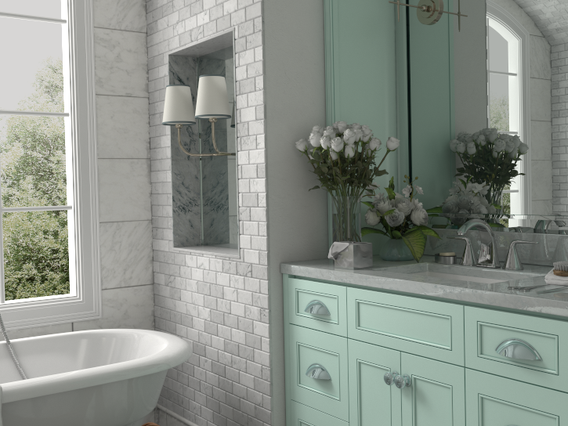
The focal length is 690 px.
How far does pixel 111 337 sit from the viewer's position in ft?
11.9

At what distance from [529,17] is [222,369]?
2.19 meters

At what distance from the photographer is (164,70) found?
3.93 meters

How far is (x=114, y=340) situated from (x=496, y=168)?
2080 millimetres

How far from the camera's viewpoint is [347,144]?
299 centimetres

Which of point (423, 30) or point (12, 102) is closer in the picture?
point (423, 30)

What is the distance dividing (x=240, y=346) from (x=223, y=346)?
0.55ft

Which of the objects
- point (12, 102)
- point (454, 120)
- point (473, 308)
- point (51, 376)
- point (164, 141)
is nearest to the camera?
point (473, 308)

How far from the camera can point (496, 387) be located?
7.46ft

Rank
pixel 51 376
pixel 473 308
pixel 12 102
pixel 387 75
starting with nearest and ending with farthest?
pixel 473 308 < pixel 51 376 < pixel 387 75 < pixel 12 102

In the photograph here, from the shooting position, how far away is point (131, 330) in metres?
3.62

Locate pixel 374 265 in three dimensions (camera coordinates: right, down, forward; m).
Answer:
(0.40, 0.23, 3.07)

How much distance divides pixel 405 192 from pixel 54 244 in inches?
264

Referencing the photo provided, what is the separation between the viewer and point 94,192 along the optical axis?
3923 millimetres

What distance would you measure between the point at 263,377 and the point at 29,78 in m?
6.71

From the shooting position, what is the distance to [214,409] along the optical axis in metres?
3.62

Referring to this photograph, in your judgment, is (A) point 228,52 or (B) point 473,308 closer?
(B) point 473,308

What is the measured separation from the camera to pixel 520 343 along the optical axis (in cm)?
219

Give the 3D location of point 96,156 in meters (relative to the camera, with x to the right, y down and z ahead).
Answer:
(-1.07, -0.32, 3.93)

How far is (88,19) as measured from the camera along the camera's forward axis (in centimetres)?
388

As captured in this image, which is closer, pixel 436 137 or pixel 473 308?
pixel 473 308

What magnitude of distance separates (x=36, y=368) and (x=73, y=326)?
1.46 ft

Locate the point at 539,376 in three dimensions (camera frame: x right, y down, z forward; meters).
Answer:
(0.78, 0.50, 2.14)
